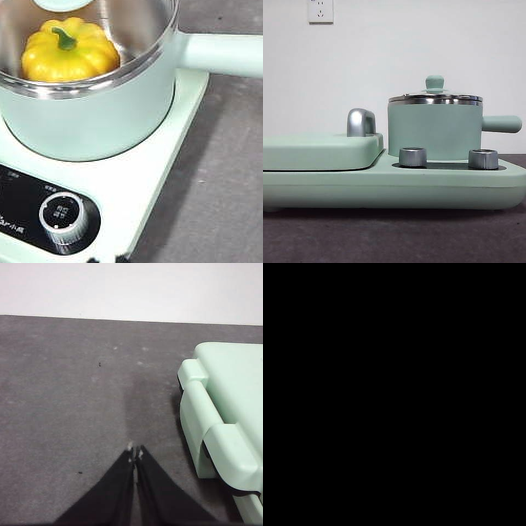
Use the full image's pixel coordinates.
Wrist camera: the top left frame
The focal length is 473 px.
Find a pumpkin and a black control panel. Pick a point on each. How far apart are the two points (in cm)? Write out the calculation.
Pumpkin: at (69, 52), depth ≈ 37.5 cm
Black control panel: at (19, 209), depth ≈ 35.8 cm
Difference in the image plane ≈ 12.9 cm
Depth difference = 37.5 − 35.8 = 1.7 cm
Straight-line distance = √(difference in the image plane² + depth difference²) = √(12.9² + 1.7²) = 13.0 cm
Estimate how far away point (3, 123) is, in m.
0.407
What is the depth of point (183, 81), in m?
0.412
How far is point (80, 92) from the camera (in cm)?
30.8
